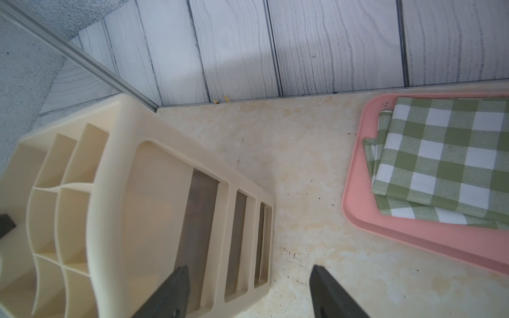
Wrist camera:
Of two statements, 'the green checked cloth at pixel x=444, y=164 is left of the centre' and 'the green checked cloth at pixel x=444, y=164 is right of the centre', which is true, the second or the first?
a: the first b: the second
b

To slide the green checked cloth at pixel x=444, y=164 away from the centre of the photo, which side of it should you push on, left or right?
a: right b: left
b

